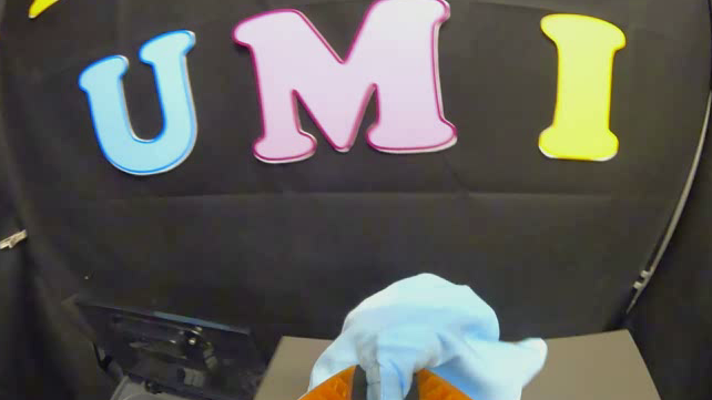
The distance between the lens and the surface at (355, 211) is 26.4 inches.
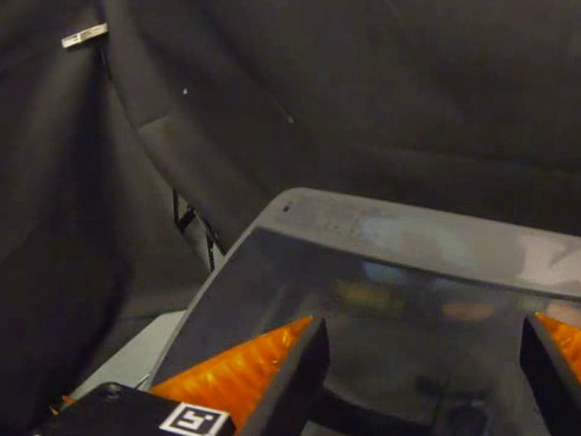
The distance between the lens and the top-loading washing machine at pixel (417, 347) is 11.6 inches.
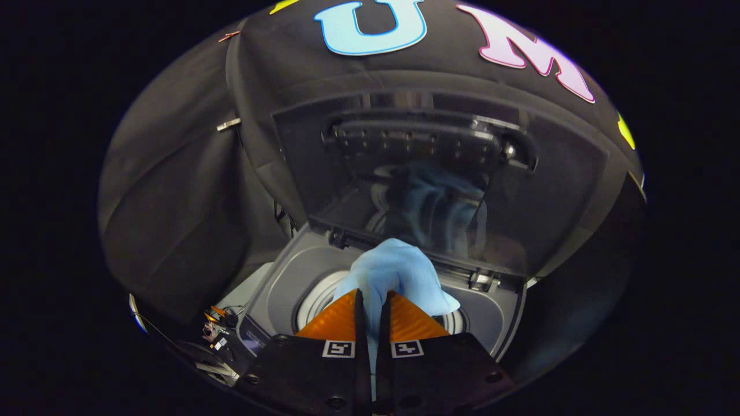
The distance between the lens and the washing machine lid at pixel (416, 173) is 6.7 inches.
